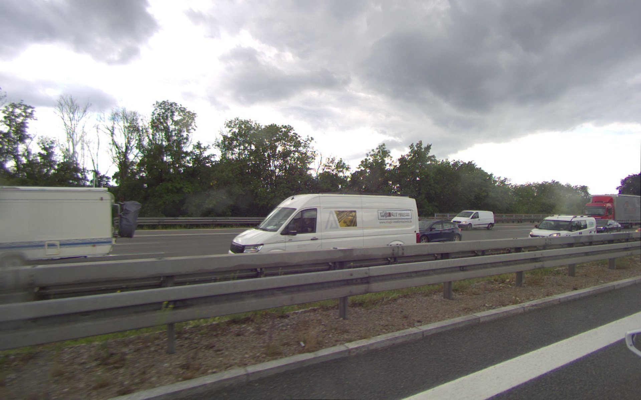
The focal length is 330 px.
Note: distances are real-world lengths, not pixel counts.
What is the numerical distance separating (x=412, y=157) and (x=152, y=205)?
44068 mm

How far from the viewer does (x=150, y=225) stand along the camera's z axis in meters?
11.9

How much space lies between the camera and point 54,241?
33.1ft

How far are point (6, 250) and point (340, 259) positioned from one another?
10.9 meters

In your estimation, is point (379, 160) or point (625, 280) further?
point (379, 160)

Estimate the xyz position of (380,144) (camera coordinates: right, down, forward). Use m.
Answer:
(9.80, -9.55, 56.09)

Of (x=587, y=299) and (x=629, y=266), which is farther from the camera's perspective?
(x=629, y=266)

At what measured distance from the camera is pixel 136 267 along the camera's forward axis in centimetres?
1078

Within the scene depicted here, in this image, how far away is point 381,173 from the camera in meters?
57.2

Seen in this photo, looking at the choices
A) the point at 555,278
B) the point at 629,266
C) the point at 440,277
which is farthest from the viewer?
the point at 629,266

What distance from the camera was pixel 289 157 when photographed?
184 ft

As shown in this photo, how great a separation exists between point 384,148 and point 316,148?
1381 centimetres

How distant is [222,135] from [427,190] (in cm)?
3667

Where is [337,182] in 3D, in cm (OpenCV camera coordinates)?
(254, -345, 5771)

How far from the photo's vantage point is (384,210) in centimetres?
1126

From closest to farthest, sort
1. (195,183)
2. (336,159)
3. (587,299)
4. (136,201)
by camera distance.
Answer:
(587,299)
(136,201)
(195,183)
(336,159)

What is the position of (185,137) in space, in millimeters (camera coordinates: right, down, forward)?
(-24344, -11002, 58154)

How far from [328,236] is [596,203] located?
4314 cm

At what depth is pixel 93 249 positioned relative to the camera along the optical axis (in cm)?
1059

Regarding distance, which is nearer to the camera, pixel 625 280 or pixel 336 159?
pixel 625 280

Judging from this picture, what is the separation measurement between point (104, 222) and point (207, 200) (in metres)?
38.3

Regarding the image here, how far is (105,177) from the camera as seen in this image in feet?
221

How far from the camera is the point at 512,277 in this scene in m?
6.51
